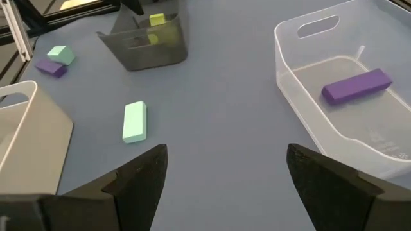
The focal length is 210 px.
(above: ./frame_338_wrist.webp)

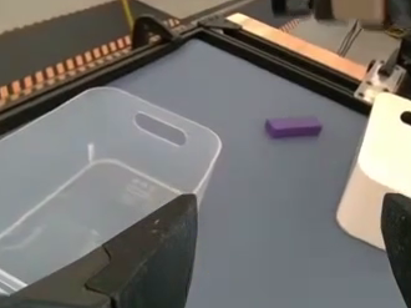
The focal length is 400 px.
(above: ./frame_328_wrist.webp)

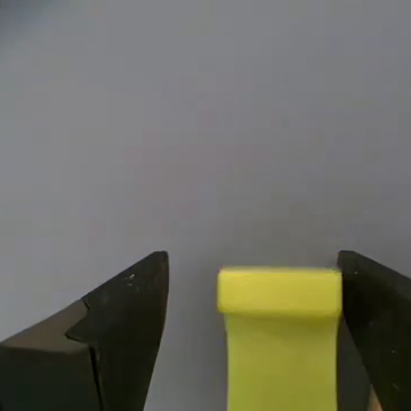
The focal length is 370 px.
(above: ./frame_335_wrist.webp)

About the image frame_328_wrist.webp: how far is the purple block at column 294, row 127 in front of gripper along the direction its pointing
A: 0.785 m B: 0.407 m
B
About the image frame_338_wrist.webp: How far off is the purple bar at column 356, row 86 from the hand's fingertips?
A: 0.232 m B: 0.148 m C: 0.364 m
A
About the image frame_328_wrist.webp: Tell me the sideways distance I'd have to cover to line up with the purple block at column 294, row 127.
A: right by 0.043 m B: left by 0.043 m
A
